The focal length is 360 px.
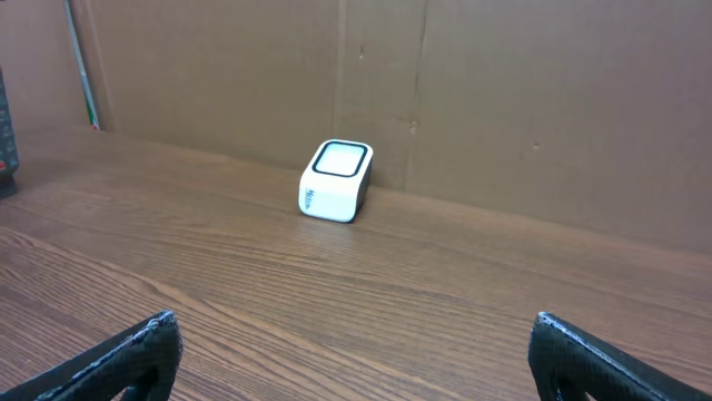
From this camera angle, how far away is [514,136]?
56.0 centimetres

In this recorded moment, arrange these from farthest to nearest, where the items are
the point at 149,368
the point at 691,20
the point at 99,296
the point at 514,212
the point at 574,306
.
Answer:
the point at 514,212, the point at 691,20, the point at 574,306, the point at 99,296, the point at 149,368

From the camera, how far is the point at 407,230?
0.529 m

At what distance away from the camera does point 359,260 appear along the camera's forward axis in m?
0.453

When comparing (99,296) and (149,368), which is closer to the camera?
(149,368)

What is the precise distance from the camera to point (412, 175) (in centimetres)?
65.0

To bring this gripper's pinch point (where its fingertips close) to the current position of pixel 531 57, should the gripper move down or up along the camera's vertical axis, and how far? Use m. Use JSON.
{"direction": "up", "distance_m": 0.237}

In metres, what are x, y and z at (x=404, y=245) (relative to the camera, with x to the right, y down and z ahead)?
(0.070, 0.063, 0.489)

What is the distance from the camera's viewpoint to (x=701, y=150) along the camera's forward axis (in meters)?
0.475

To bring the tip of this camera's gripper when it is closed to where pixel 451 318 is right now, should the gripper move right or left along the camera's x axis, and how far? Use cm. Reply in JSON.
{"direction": "right", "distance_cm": 10.1}

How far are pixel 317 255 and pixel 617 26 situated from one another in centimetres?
48.8

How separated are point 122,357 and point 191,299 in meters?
0.332

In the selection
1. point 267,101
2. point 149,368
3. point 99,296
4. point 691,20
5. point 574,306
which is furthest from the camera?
point 267,101

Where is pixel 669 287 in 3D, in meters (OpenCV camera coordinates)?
(0.385, 0.108, 0.435)

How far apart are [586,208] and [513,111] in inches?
7.47

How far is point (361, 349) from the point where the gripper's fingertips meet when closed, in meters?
0.253

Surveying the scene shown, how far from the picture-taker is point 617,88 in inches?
19.14

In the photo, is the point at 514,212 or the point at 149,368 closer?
the point at 149,368

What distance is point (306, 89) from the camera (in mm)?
672

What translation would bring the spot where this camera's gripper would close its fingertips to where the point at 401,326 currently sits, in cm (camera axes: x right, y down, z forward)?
(4.8, 9.1, 25.9)

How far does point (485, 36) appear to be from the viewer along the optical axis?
0.525 metres

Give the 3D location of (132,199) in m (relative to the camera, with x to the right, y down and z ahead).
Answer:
(-0.350, 0.002, 0.570)

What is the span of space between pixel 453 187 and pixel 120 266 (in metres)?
0.502

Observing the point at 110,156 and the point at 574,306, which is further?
the point at 110,156

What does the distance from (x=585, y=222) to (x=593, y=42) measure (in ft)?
0.865

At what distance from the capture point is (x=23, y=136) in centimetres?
82.9
